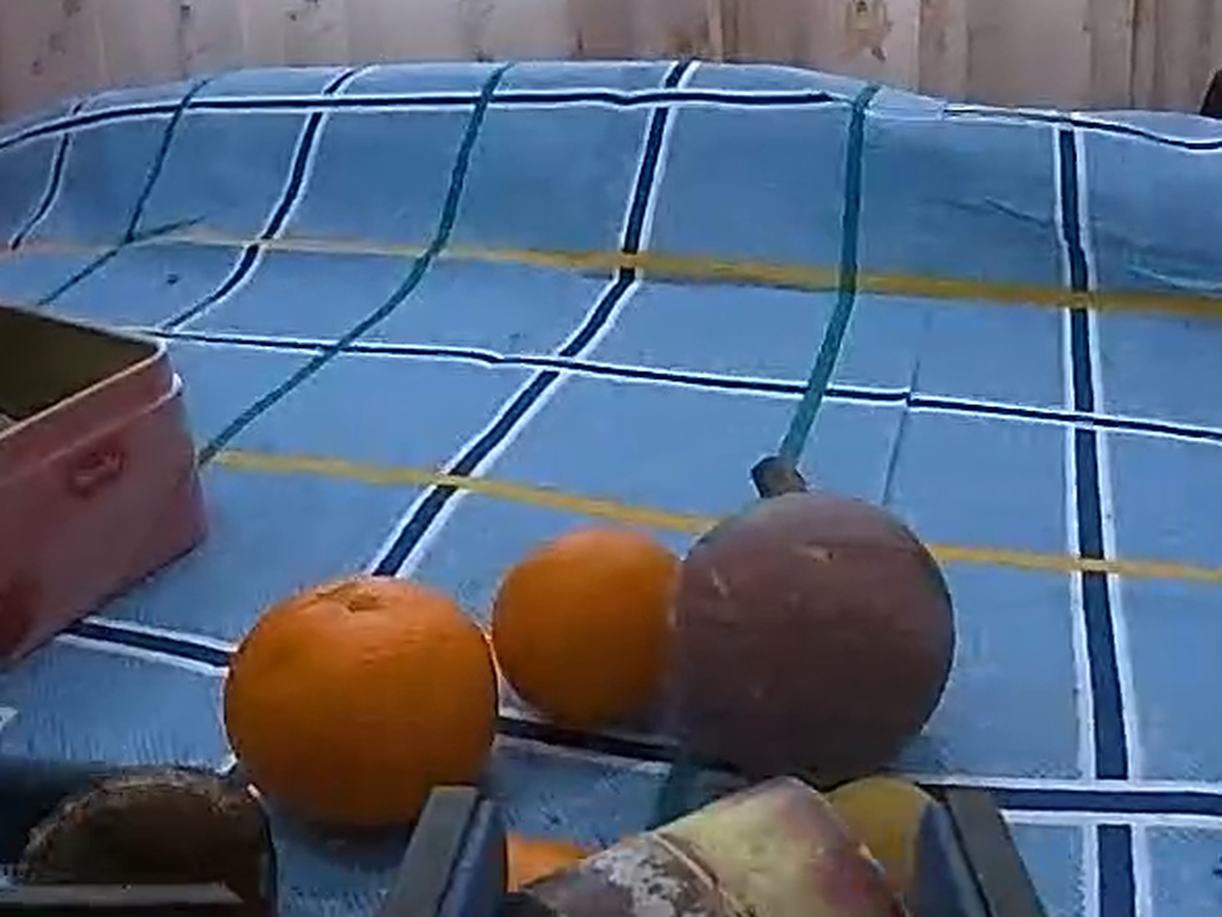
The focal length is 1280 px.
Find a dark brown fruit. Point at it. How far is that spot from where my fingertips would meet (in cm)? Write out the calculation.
Where the fingertips would meet: at (711, 847), depth ≈ 12.9 cm
Dark brown fruit: at (808, 662), depth ≈ 19.5 cm
Ahead = object depth - fingertip depth = 19.5 - 12.9 = 6.6 cm
Right of the fingertips ≈ 1.5 cm
Down from the fingertips ≈ -1.1 cm
Total distance = sqrt(ahead^2 + right^2 + down^2) = sqrt(6.6^2 + 1.5^2 + (-1.1)^2) = 6.9 cm
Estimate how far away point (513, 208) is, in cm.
47.0
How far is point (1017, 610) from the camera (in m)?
0.260
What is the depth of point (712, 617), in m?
0.201
